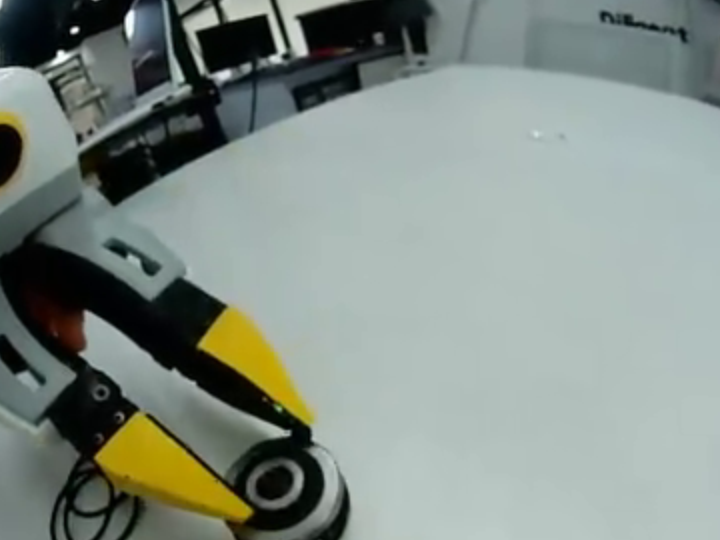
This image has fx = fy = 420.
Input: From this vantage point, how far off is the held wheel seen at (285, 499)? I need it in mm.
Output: ~112 mm.
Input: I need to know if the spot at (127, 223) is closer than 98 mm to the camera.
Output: No.
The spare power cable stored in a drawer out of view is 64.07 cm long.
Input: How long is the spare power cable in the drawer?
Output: The spare power cable is 64.07 cm long.
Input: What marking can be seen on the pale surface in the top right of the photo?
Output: It has dark lettering on it.
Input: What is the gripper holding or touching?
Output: A round black and silver wheel-like object
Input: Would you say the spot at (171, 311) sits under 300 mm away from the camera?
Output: Yes.
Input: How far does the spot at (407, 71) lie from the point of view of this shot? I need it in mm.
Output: ~2163 mm.
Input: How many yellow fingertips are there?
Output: There are two yellow fingertips.
